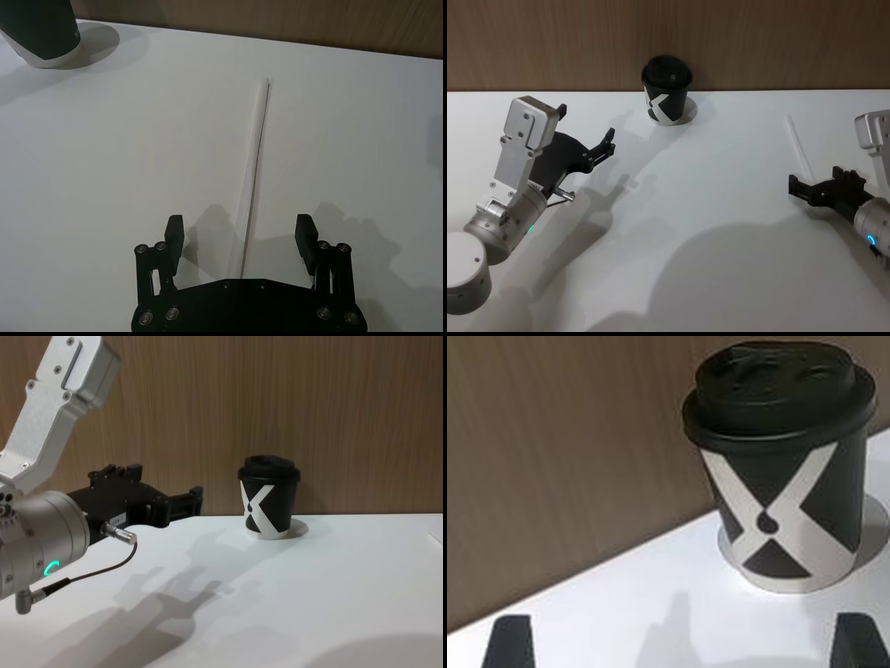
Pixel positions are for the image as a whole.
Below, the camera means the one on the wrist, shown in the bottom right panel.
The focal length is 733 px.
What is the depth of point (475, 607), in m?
0.40
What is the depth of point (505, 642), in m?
0.17
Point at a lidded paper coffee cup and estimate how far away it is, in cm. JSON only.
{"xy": [779, 476], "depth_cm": 31.4}
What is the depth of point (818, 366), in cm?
32.5
